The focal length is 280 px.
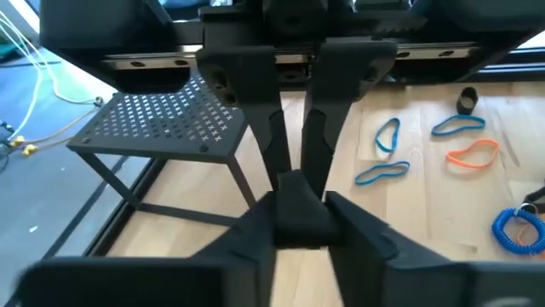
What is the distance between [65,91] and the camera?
113.94 inches

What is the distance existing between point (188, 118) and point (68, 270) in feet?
0.990

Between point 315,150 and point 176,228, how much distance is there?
14.03 inches

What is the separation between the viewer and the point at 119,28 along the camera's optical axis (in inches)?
3.97

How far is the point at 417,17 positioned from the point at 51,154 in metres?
2.830

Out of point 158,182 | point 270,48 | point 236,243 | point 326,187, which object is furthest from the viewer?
point 158,182

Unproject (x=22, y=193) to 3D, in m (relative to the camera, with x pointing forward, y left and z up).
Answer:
(1.968, 1.823, -0.266)

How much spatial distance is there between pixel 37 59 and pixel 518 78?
4811 millimetres

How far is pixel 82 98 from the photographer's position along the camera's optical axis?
270.7cm

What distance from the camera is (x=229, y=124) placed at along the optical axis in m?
0.296

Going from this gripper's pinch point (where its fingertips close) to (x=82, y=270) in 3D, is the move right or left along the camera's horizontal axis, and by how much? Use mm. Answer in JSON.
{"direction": "left", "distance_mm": 35}

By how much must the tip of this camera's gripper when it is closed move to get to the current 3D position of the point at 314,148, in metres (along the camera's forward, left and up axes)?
(0.001, -0.006, 0.022)

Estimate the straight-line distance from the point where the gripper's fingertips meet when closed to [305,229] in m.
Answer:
0.025

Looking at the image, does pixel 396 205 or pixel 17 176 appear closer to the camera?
pixel 396 205

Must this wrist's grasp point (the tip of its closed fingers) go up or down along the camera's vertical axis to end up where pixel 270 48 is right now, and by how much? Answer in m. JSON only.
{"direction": "up", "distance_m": 0.058}

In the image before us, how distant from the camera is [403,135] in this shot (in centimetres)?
43.3

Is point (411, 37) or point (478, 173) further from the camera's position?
point (478, 173)

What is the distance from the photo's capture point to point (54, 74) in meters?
3.298

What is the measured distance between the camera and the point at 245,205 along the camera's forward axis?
1.344 feet

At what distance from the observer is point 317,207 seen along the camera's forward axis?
9.1 cm

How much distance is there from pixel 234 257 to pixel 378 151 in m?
0.401

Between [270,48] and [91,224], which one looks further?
[91,224]

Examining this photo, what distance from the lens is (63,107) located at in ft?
9.016

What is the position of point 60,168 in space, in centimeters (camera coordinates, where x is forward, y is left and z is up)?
(206.8, 162.5, -9.2)

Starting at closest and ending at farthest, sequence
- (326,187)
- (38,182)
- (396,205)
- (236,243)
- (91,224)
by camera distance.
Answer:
(236,243), (396,205), (326,187), (91,224), (38,182)

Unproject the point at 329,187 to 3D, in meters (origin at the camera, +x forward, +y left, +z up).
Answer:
(0.399, -0.078, -0.045)

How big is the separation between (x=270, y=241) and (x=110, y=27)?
9.6 cm
